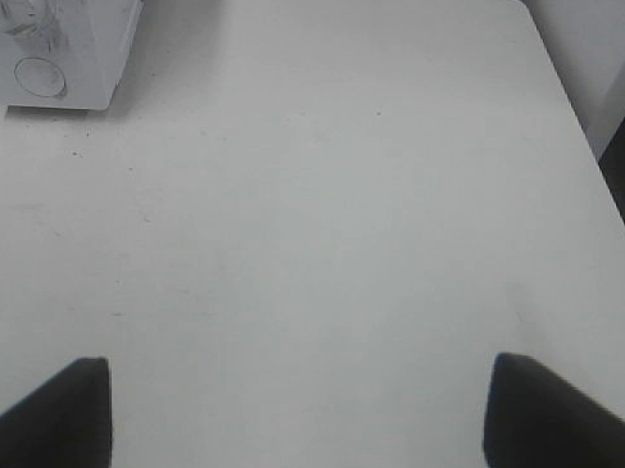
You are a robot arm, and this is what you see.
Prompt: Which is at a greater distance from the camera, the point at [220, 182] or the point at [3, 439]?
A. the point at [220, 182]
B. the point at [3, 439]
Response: A

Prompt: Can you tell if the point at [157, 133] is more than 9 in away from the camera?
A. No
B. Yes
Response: B

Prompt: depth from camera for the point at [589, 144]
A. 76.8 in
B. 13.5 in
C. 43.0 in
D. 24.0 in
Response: D

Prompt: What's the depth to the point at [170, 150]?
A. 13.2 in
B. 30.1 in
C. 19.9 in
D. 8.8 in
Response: C

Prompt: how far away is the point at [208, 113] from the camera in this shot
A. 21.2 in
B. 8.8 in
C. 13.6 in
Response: A

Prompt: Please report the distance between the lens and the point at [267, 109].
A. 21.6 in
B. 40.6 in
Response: A

